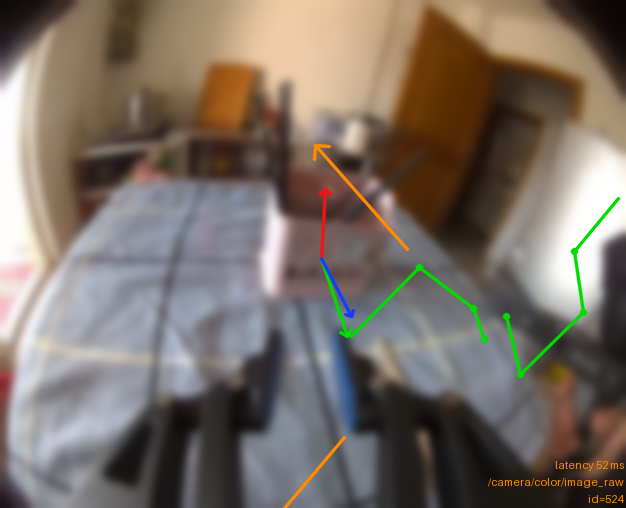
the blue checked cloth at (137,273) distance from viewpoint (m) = 0.26
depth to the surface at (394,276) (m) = 0.39
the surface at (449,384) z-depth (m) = 0.24
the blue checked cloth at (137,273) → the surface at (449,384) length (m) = 0.43
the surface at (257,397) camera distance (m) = 0.07
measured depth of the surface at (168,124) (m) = 1.02
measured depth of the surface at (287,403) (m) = 0.20
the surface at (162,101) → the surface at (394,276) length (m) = 1.46
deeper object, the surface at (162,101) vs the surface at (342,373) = surface at (162,101)
